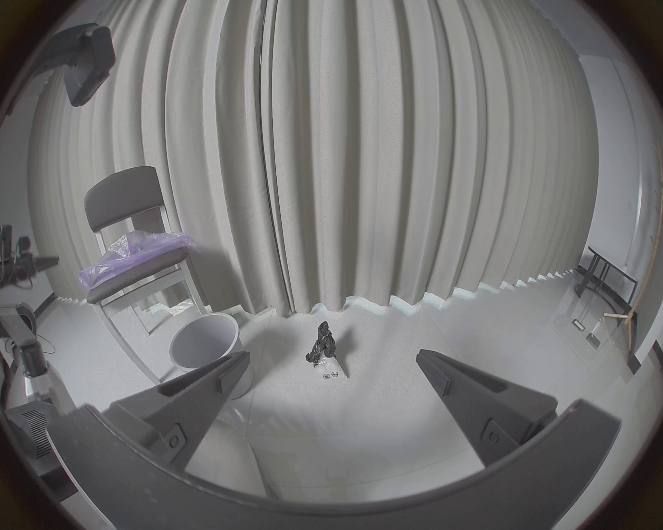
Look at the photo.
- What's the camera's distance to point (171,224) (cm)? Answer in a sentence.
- From the lens, point (171,224) is about 63.3 centimeters away.
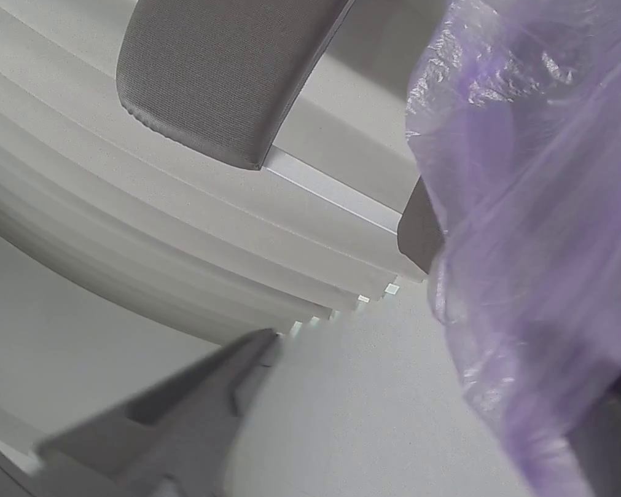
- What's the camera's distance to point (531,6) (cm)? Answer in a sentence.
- From the lens, point (531,6) is about 16.4 centimeters away.
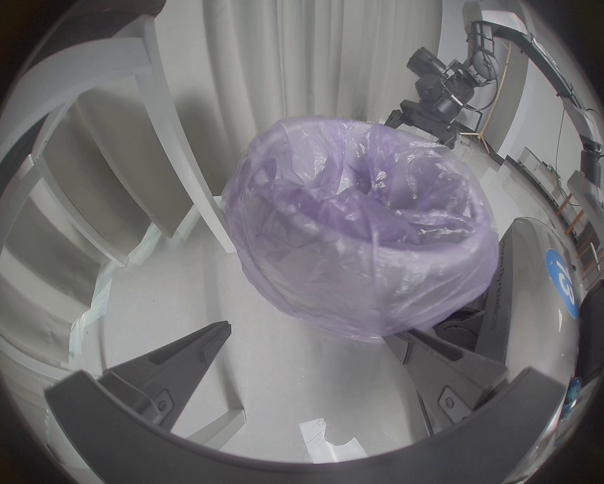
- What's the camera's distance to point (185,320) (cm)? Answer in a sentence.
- From the lens, point (185,320) is about 26.7 centimeters away.
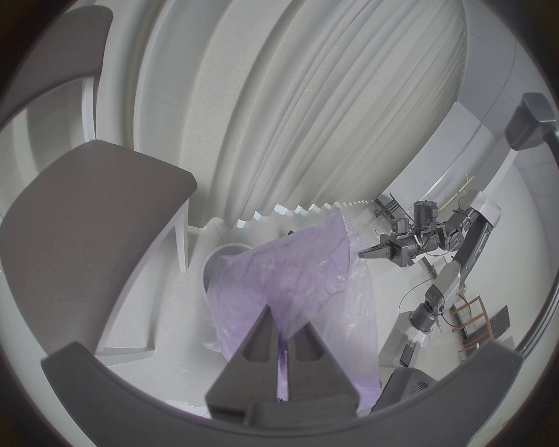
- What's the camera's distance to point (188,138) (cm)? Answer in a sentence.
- From the lens, point (188,138) is about 38.8 centimeters away.
